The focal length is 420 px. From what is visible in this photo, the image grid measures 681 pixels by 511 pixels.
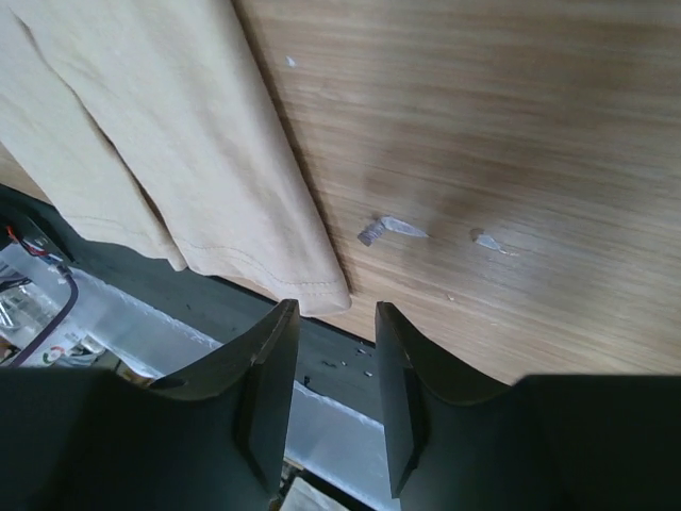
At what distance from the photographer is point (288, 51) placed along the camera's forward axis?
0.366ft

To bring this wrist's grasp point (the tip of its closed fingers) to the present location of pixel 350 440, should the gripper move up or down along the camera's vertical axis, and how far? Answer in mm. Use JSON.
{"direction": "down", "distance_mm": 136}

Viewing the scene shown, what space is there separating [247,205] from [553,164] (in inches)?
4.32

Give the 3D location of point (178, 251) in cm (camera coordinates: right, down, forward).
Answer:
(-9.4, -0.2, 23.7)

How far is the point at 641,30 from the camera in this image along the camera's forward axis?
0.236 feet

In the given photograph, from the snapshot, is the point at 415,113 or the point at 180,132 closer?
the point at 415,113

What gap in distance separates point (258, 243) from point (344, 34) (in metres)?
0.101

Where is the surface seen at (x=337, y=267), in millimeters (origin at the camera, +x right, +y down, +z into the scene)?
(-2, 5, 174)

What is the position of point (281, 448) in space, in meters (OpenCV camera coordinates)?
(-0.016, 0.051, 0.108)

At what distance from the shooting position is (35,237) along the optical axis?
40.1 cm

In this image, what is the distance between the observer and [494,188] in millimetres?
111

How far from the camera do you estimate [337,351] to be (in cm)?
25.1

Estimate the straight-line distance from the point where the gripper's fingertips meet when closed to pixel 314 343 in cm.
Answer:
11.7

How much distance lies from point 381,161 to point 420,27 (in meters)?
0.041

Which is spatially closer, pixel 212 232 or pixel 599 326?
pixel 599 326

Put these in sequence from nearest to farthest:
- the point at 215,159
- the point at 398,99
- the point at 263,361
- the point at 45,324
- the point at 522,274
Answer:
the point at 263,361, the point at 398,99, the point at 522,274, the point at 215,159, the point at 45,324

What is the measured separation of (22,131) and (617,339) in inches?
11.79

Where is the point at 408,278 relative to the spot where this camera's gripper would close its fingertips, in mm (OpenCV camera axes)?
(28, -9, 12)

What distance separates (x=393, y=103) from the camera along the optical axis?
10.8 cm

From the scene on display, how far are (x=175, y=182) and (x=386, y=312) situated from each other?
122 mm

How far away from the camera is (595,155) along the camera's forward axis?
0.091 metres

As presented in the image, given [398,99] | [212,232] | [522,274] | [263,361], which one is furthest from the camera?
[212,232]

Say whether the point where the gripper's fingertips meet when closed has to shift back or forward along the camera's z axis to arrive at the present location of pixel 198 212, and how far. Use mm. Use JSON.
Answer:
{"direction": "forward", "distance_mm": 48}

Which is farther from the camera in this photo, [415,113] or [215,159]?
[215,159]

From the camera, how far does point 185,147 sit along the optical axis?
0.163 metres

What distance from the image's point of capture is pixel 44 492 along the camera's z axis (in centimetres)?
2.9

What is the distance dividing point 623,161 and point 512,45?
3.5 centimetres
